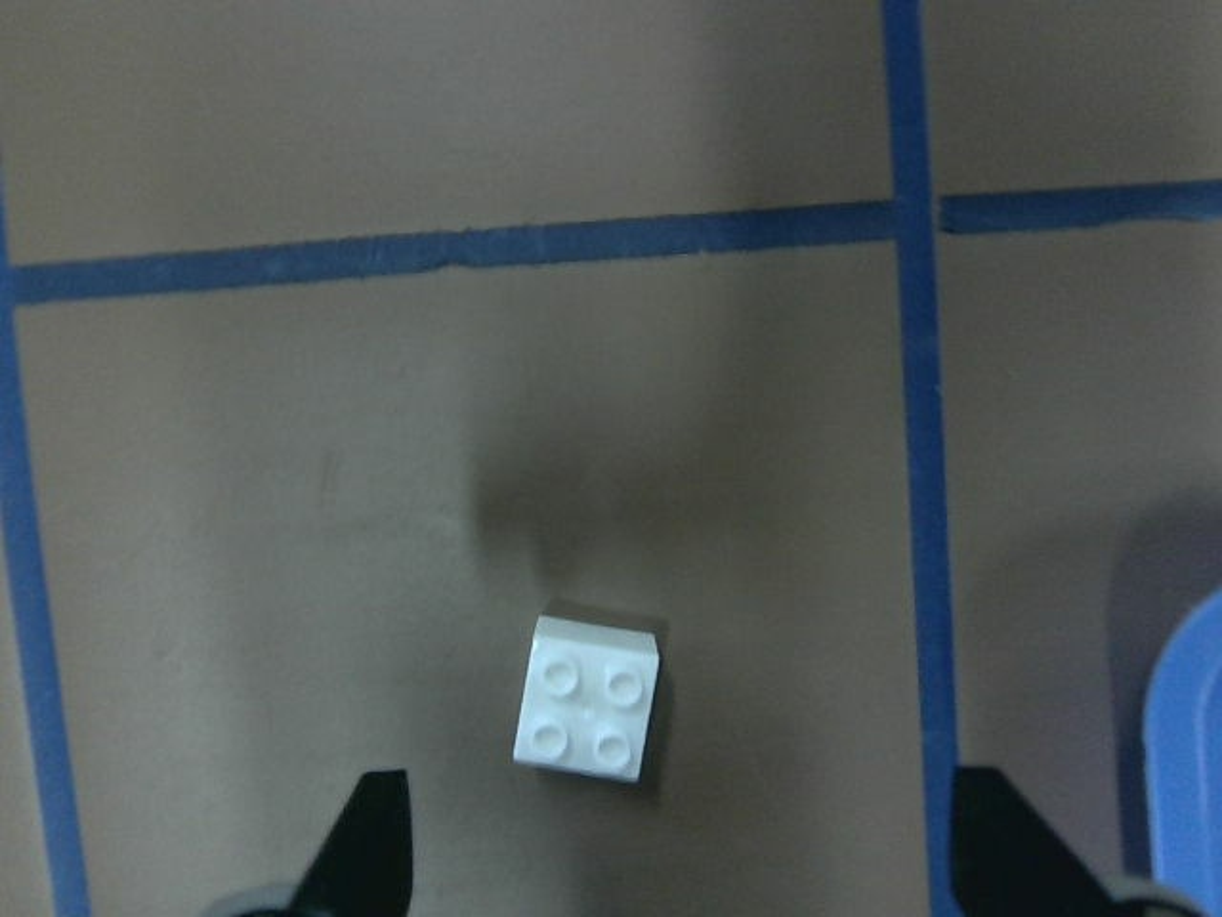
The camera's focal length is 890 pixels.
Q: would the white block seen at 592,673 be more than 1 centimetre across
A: yes
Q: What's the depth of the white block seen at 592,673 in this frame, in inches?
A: Somewhere near 8.6 inches.
